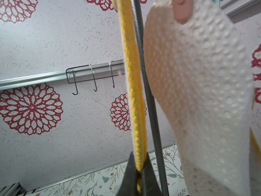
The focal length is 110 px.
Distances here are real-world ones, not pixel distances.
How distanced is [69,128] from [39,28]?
366mm

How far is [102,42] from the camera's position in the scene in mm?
452

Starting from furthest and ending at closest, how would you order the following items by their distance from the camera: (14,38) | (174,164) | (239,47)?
(14,38) → (174,164) → (239,47)

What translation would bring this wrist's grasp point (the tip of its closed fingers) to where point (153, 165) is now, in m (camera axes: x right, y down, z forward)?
(0.078, 0.186, 0.309)

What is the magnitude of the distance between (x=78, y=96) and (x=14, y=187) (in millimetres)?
417

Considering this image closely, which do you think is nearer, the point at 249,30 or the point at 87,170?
the point at 249,30

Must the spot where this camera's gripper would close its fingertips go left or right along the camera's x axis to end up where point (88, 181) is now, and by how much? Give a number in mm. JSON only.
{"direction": "left", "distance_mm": 158}

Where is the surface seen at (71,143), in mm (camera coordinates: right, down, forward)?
(-255, 185, 504)

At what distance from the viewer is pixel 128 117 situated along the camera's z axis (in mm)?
522

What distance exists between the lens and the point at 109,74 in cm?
45.5

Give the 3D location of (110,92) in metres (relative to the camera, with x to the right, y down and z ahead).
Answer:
(-0.087, -0.021, 0.490)

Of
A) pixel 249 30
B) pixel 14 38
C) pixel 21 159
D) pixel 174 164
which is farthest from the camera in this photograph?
pixel 21 159

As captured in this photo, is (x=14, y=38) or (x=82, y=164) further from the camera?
(x=82, y=164)

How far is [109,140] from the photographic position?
52.5 centimetres

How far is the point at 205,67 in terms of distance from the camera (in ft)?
0.217

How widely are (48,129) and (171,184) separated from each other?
501mm

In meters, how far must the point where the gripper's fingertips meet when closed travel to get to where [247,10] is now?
0.340

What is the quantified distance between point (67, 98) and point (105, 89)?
0.513ft

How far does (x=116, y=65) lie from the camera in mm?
445

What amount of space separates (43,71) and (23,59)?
0.070 meters

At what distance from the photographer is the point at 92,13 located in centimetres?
43.0

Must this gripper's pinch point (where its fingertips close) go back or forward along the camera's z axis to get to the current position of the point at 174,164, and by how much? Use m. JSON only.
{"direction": "forward", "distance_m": 0.289}

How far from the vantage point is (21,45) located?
0.419m

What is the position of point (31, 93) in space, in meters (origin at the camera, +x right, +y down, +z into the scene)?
(-0.377, -0.017, 0.451)

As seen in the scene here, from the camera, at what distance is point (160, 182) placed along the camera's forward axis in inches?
9.51

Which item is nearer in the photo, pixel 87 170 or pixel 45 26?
pixel 45 26

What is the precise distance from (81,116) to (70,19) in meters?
0.356
